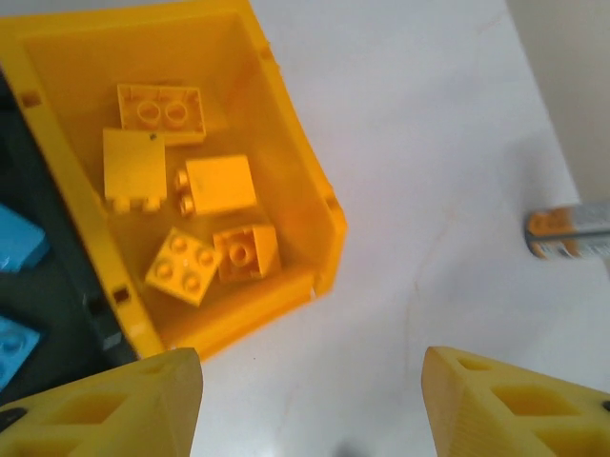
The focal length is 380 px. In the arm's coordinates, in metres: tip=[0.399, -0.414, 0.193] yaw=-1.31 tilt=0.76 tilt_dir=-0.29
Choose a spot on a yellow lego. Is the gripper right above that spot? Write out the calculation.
Yellow lego: pixel (185, 266)
Going straight down, the gripper lands at: (208, 329)
Offset right in the image ~ -0.014 m
Offset up in the image ~ 0.035 m
Image right, in the arm's axes = (cos(yaw), sin(yaw)) = (cos(-1.31), sin(-1.31)) = (0.258, -0.966)
Image up, in the arm's axes = (-sin(yaw), cos(yaw)) = (0.966, 0.258)
Move = offset right * image right + offset up * image up = -0.014 * (0.258, -0.966) + 0.035 * (0.966, 0.258) = (0.030, 0.023) m
Goal = tip + move = (0.399, -0.414) + (0.030, 0.023) = (0.429, -0.391) m
Length of the move = sqrt(0.030**2 + 0.023**2) = 0.038 m
Lined up (within 0.02 m)? 0.038 >= 0.02, so no
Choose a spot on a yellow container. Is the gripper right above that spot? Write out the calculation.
Yellow container: pixel (67, 62)
Going straight down, the gripper lands at: (208, 329)
Offset right in the image ~ -0.076 m
Offset up in the image ~ 0.129 m
Image right, in the arm's axes = (cos(yaw), sin(yaw)) = (cos(-1.31), sin(-1.31)) = (0.258, -0.966)
Image up, in the arm's axes = (-sin(yaw), cos(yaw)) = (0.966, 0.258)
Move = offset right * image right + offset up * image up = -0.076 * (0.258, -0.966) + 0.129 * (0.966, 0.258) = (0.105, 0.107) m
Goal = tip + move = (0.399, -0.414) + (0.105, 0.107) = (0.504, -0.307) m
Length of the move = sqrt(0.105**2 + 0.107**2) = 0.150 m
Lined up (within 0.02 m)? 0.150 >= 0.02, so no
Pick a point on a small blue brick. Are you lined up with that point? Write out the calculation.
Small blue brick: pixel (24, 245)
Going straight down, the gripper lands at: (208, 329)
Offset right in the image ~ -0.090 m
Offset up in the image ~ 0.044 m
Image right, in the arm's axes = (cos(yaw), sin(yaw)) = (cos(-1.31), sin(-1.31)) = (0.258, -0.966)
Image up, in the arm's axes = (-sin(yaw), cos(yaw)) = (0.966, 0.258)
Move = offset right * image right + offset up * image up = -0.090 * (0.258, -0.966) + 0.044 * (0.966, 0.258) = (0.019, 0.098) m
Goal = tip + move = (0.399, -0.414) + (0.019, 0.098) = (0.418, -0.316) m
Length of the move = sqrt(0.019**2 + 0.098**2) = 0.100 m
Lined up (within 0.02 m)? 0.100 >= 0.02, so no
